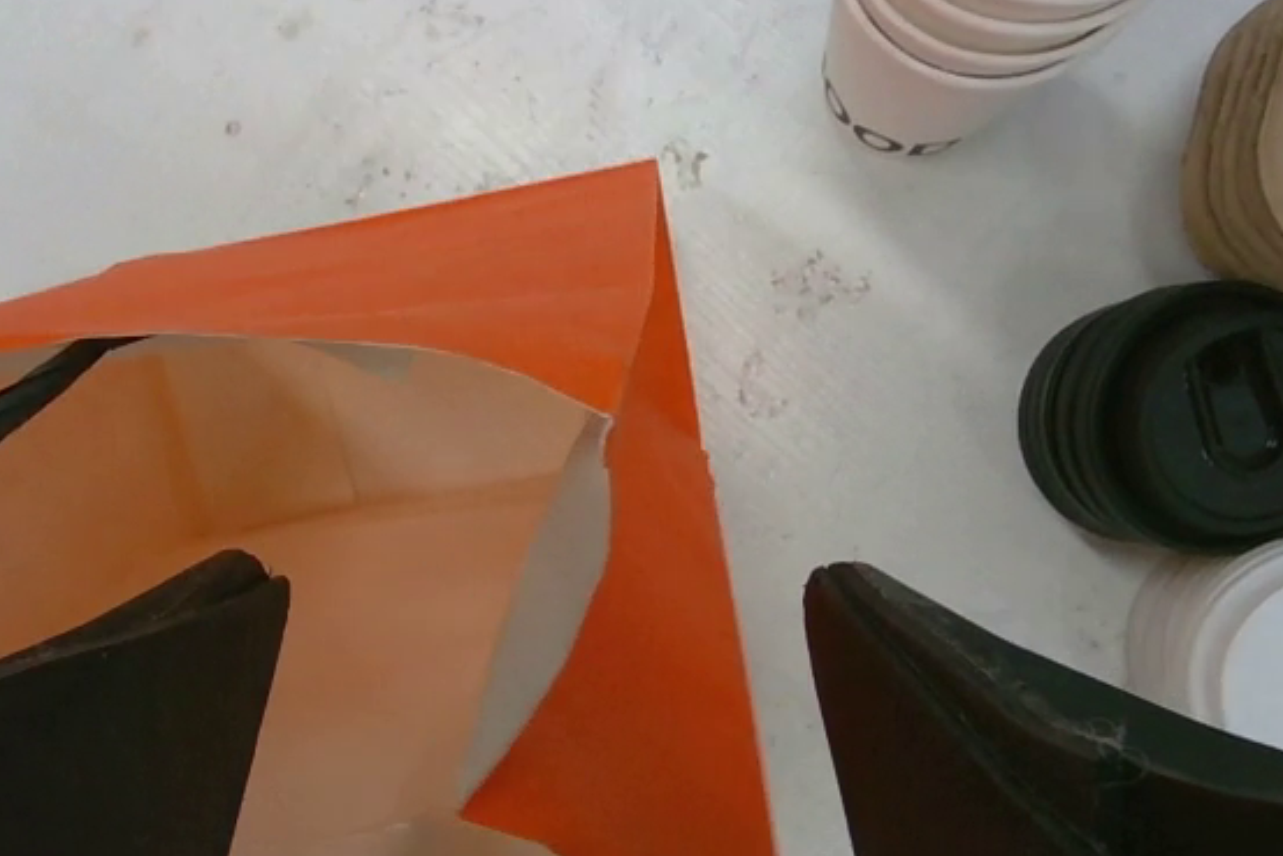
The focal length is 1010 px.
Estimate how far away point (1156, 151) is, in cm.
37.7
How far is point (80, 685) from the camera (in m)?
0.091
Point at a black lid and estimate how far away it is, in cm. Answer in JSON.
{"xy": [1233, 432], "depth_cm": 31.3}
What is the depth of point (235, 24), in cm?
41.7
